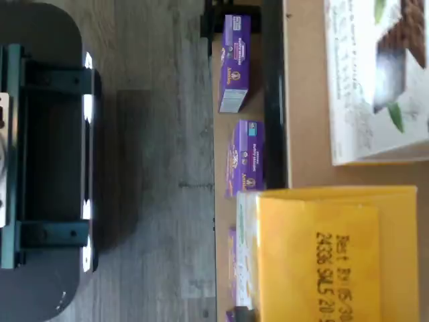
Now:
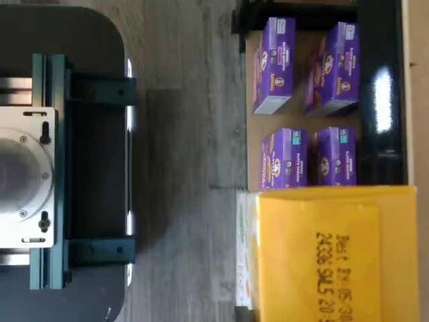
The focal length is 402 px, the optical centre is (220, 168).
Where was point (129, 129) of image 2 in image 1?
[89, 120]
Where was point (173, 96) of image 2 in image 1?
[144, 96]
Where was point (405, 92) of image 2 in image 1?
[285, 40]
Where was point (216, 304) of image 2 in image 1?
[185, 301]
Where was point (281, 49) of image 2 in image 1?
[237, 45]
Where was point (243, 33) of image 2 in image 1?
[210, 36]
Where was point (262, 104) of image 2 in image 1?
[223, 100]
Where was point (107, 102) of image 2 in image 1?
[62, 90]
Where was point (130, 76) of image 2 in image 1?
[88, 67]
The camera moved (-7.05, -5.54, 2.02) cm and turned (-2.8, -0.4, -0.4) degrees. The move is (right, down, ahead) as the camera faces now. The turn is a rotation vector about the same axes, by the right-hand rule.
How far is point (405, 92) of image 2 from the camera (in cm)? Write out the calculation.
Match in image 1: (285, 40)
Lens distortion: small
Without the rotation = (285, 40) rotated by (2.8, 0.4, 0.4) degrees = (290, 18)
Disparity in x = 290 − 405 = -115 px
Pixels from centre = 290 − 220 = 70 px
Depth = (focal length × move right − pixels from centre × move ahead) / disparity = (402 × (-7.05) − 70 × 2.02) / (-115) = (-2834.1 − 141.4) / (-115) = -2975.5 / (-115) = 25.9 cm
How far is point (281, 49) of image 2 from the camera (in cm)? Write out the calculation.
Match in image 1: (237, 45)
Lens distortion: small
Without the rotation = (237, 45) rotated by (2.8, 0.4, 0.4) degrees = (241, 23)
Disparity in x = 241 − 281 = -40 px
Pixels from centre = 241 − 220 = 21 px
Depth = (focal length × move right − pixels from centre × move ahead) / disparity = (402 × (-7.05) − 21 × 2.02) / (-40) = (-2834.1 − 42.42) / (-40) = -2876.52 / (-40) = 71.9 cm
